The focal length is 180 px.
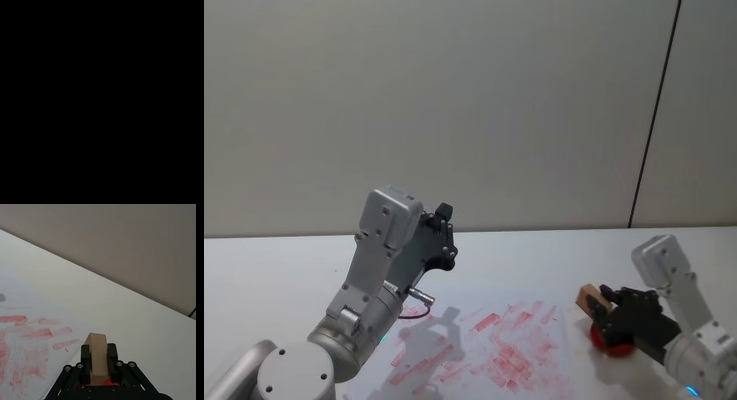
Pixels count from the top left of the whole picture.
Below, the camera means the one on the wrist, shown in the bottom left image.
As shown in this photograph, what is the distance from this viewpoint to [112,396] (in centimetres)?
10.3

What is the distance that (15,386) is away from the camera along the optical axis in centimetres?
21.4

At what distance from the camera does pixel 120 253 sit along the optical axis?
0.379 meters

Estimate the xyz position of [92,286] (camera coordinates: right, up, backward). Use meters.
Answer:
(-0.012, 0.034, -0.387)

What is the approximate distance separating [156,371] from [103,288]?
0.196 m

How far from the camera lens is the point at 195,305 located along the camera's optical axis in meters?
0.362

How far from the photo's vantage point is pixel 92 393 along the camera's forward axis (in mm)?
105

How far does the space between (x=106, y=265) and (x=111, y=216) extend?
0.108 metres

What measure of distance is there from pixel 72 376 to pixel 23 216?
17.83 inches

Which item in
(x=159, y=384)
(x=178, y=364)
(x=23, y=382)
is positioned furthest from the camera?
(x=178, y=364)

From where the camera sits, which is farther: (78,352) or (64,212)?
(64,212)

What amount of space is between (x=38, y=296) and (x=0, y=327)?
0.093 m

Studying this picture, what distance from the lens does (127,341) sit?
0.991 feet

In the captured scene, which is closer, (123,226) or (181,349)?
(181,349)

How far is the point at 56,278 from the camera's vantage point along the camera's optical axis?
1.258 ft

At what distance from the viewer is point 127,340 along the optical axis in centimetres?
30.4

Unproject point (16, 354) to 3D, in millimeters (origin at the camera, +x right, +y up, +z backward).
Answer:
(-114, -74, -243)

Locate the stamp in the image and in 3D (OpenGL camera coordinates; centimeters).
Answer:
(96, 354), at (-0.1, -4.9, -16.4)
